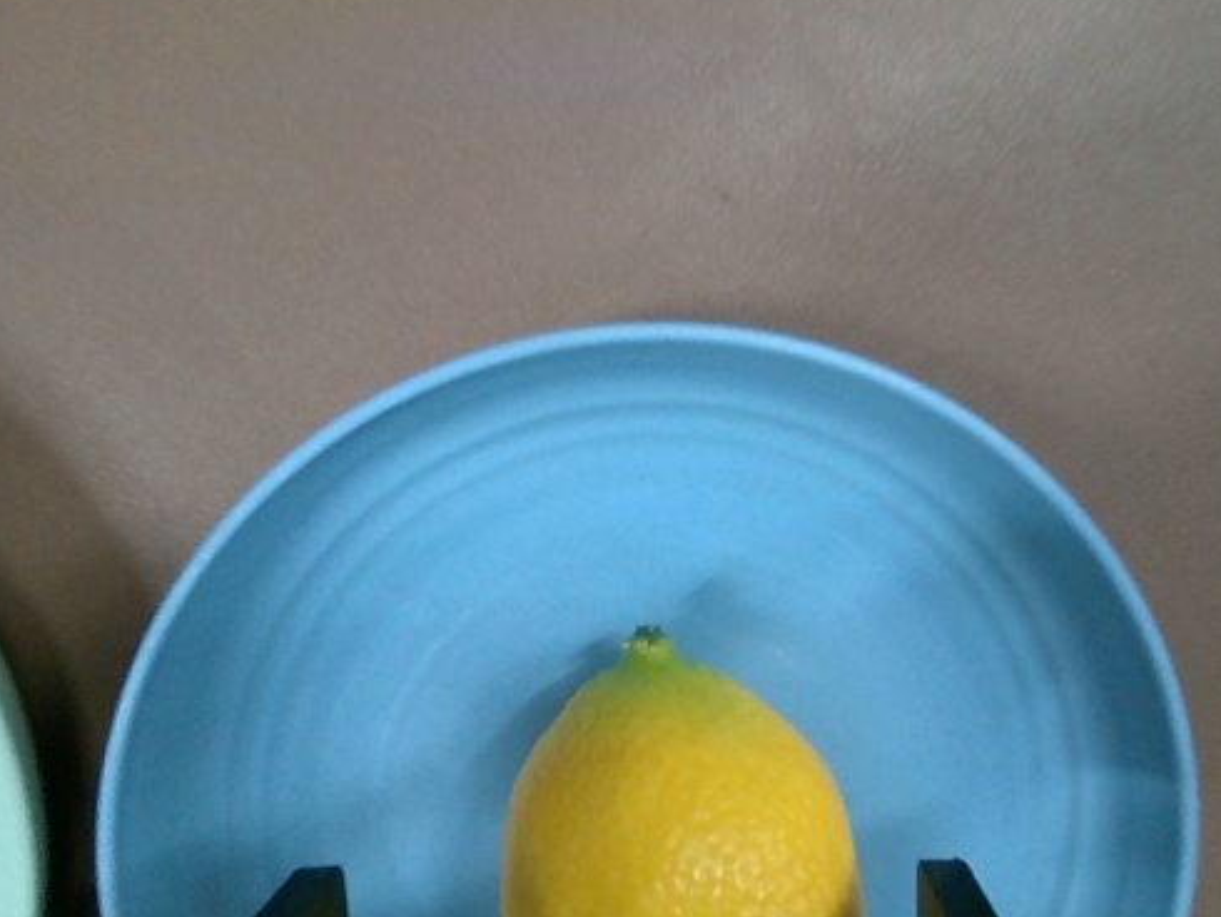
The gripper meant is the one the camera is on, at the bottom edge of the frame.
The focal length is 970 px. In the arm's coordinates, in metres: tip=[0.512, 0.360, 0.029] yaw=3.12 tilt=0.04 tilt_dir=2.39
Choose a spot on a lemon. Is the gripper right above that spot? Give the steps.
Lemon: at (686, 880)
Spot straight below the gripper: (635, 875)
Gap right in the picture ≈ 0.008 m
Gap up in the picture ≈ 0.012 m
Picture right, in the arm's axes = (cos(yaw), sin(yaw)) = (cos(3.12), sin(3.12)) = (-1.000, 0.022)
Picture up, in the arm's axes = (-sin(yaw), cos(yaw)) = (-0.022, -1.000)
Move = gap right · picture right + gap up · picture up = 0.008 · (-1.000, 0.022) + 0.012 · (-0.022, -1.000) = (-0.008, -0.012) m
Goal = tip + move = (0.512, 0.360) + (-0.008, -0.012) = (0.504, 0.348) m
Length of the move = √((-0.008)² + (-0.012)²) = 0.014 m
Lined up (within 0.02 m)? 0.014 < 0.02, so yes
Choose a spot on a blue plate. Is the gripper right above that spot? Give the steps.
Blue plate: at (347, 571)
Spot straight below the gripper: (635, 875)
Gap right in the picture ≈ -0.049 m
Gap up in the picture ≈ 0.050 m
Picture right, in the arm's axes = (cos(yaw), sin(yaw)) = (cos(3.12), sin(3.12)) = (-1.000, 0.022)
Picture up, in the arm's axes = (-sin(yaw), cos(yaw)) = (-0.022, -1.000)
Move = gap right · picture right + gap up · picture up = -0.049 · (-1.000, 0.022) + 0.050 · (-0.022, -1.000) = (0.048, -0.051) m
Goal = tip + move = (0.512, 0.360) + (0.048, -0.051) = (0.560, 0.309) m
Length of the move = √(0.048² + (-0.051)²) = 0.070 m
Lined up (within 0.02 m)? 0.070 ≥ 0.02, so no
